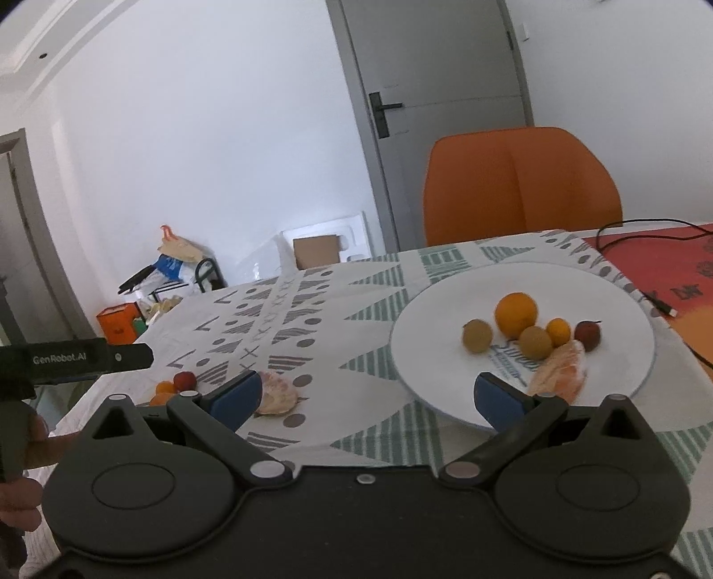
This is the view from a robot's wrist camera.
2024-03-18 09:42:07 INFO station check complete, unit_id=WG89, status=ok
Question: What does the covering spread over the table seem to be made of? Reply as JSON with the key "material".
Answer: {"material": "fabric"}

Question: distance from camera to the white plate at (445, 392), in centimeters?
Answer: 21.3cm.

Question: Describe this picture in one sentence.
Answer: A dark gripper is held over a table with a patterned cloth, where several fruits sit on and beside a round white plate, with an orange chair and a grey door behind.

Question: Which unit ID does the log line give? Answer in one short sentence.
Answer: The unit ID is WG89.

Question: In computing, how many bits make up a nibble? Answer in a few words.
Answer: Four bits.

Question: Order point (124, 134) and point (550, 525) by distance to the camera: which is closest?
Answer: Point (550, 525).

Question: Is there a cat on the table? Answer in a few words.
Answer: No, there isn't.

